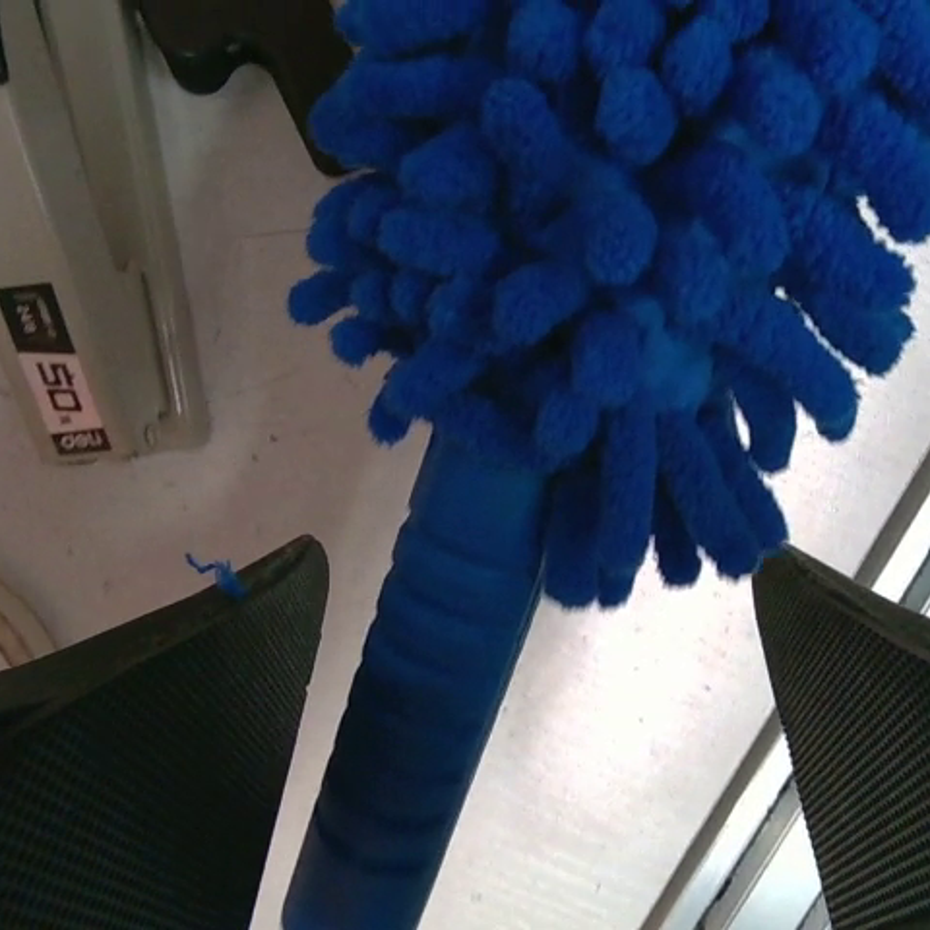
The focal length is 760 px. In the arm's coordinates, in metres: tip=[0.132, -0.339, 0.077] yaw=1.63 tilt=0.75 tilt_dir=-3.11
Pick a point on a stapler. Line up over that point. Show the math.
Stapler: at (45, 159)
Spot straight below the gripper: (537, 555)
Gap right in the picture: about -0.104 m
Gap up in the picture: about 0.080 m
Picture right, in the arm's axes = (cos(yaw), sin(yaw)) = (cos(1.63), sin(1.63)) = (-0.059, 0.998)
Picture up, in the arm's axes = (-sin(yaw), cos(yaw)) = (-0.998, -0.059)
Move = gap right * picture right + gap up * picture up = -0.104 * (-0.059, 0.998) + 0.080 * (-0.998, -0.059) = (-0.074, -0.109) m
Target = tip + move = (0.132, -0.339) + (-0.074, -0.109) = (0.058, -0.448) m
Length of the move = sqrt((-0.074)^2 + (-0.109)^2) = 0.132 m
Lined up to begin with (within 0.02 m)? 0.132 >= 0.02, so no
